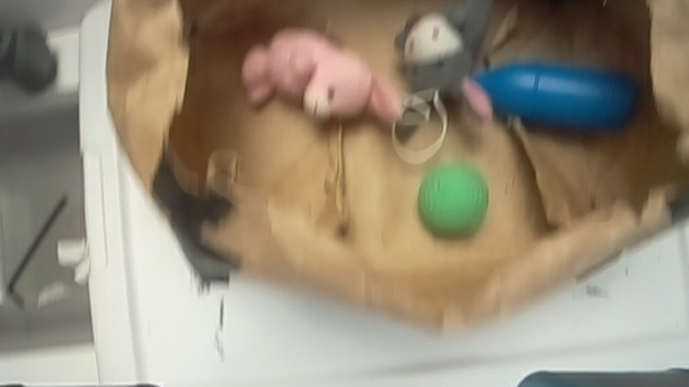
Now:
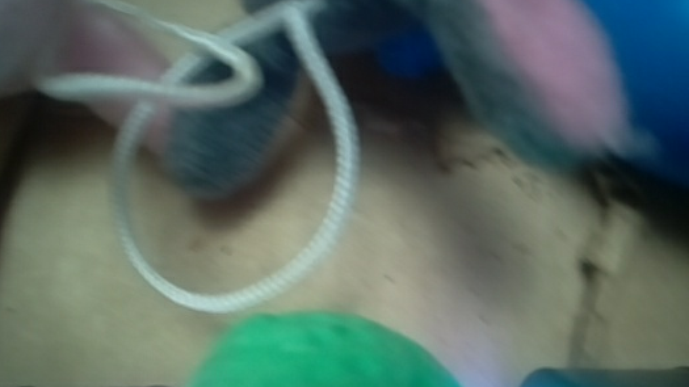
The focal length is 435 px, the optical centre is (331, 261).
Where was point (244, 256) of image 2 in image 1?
[411, 151]
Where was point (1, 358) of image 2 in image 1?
[354, 186]
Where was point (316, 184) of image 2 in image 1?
[426, 130]
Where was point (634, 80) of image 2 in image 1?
[498, 102]
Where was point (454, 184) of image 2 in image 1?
[462, 126]
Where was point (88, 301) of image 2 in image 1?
[373, 168]
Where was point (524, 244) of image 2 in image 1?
[481, 139]
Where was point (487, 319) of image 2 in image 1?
[473, 159]
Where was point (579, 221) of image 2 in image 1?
[494, 132]
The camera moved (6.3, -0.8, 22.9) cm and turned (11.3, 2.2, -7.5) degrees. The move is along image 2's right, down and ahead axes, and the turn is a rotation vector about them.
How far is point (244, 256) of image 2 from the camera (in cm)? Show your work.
In image 1: (411, 151)
Lens distortion: small
With the camera's turn undone = (411, 151) rotated by (-11.3, -2.2, 7.5) degrees = (400, 249)
Shift in x = 400 − 244 = 156 px
Pixels from centre = 400 − 331 = 69 px
Depth = (focal length × move right − pixels from centre × move ahead) ÷ shift = (435 × 6.3 − 69 × 22.9) ÷ 156 = (2740.5 − 1580.1) ÷ 156 = 1160.4 ÷ 156 = 7.4 cm
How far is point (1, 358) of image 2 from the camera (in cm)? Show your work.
In image 1: (354, 186)
Lens distortion: too large to triangulate
Depth by eye ≈ 7.0 cm
